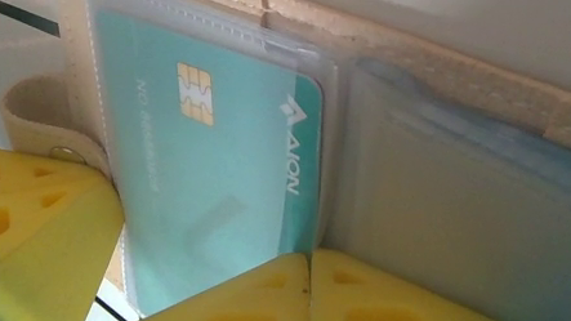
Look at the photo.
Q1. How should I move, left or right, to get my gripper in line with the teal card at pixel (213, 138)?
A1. left

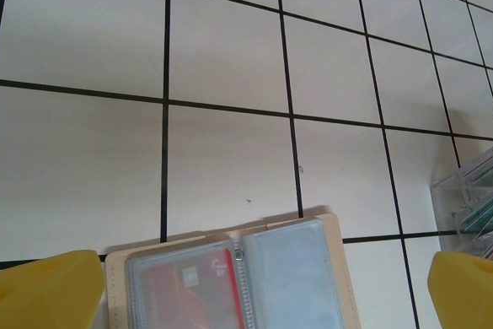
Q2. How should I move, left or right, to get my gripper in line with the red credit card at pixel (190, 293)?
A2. left

